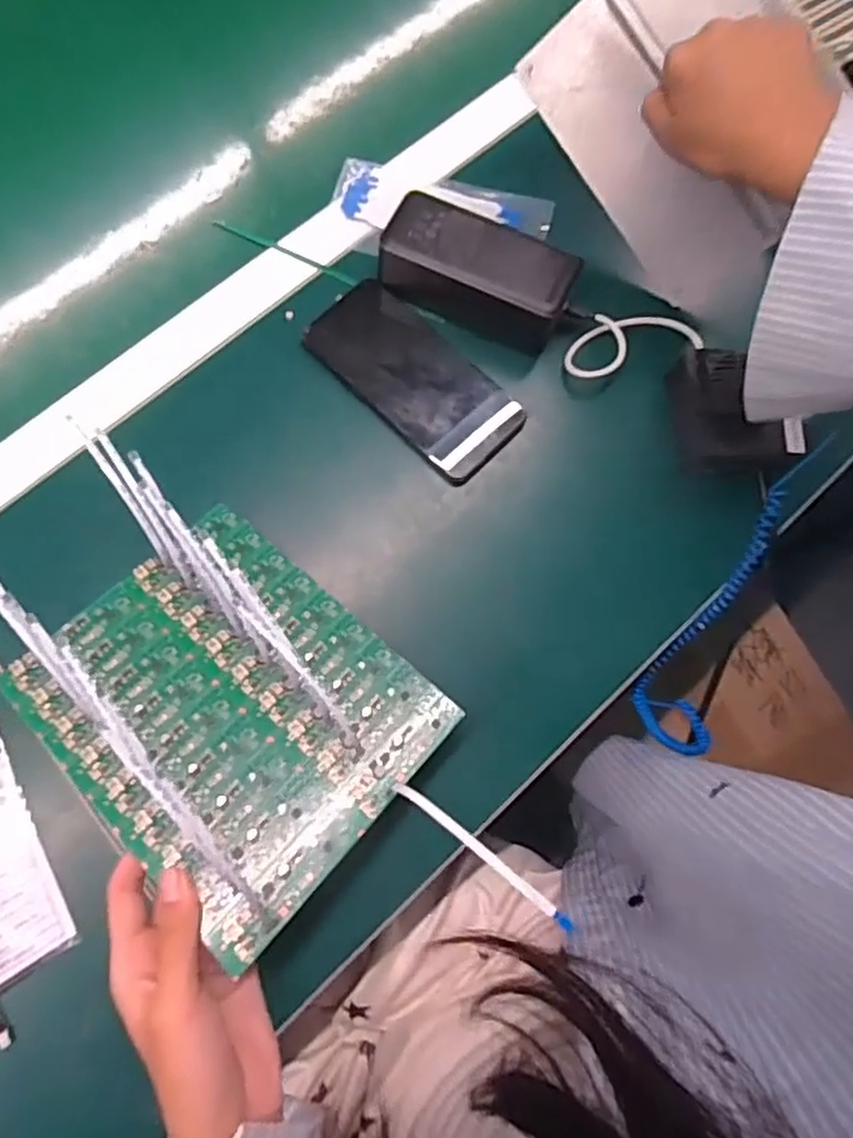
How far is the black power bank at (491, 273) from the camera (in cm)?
47.8
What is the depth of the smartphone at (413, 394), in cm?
48.2
